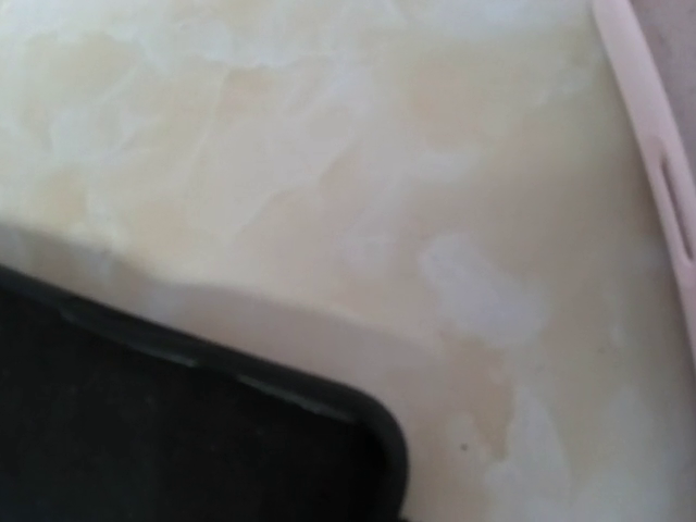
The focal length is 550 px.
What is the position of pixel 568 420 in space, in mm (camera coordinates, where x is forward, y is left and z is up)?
(94, -41, -29)

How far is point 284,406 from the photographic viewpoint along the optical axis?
0.097 metres

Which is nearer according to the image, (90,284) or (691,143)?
(691,143)

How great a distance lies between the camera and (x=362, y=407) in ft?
0.318

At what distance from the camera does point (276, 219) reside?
0.348 feet

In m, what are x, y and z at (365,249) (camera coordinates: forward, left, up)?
(0.103, -0.004, 0.002)

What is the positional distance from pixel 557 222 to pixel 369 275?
0.118ft

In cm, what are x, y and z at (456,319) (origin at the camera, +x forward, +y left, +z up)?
(9.9, -2.0, -1.0)

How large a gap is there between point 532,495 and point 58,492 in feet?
0.303

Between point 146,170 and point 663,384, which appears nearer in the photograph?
point 663,384

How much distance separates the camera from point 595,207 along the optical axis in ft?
0.318

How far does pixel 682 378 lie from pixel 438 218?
0.054m

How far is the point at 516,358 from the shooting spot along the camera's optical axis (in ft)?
0.316

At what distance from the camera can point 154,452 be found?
99 mm

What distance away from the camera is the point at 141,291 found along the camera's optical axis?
10.9 cm

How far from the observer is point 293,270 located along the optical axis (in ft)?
0.343

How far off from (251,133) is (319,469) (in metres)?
0.066

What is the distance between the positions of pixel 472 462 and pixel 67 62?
0.123 meters

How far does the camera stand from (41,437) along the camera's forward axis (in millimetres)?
103
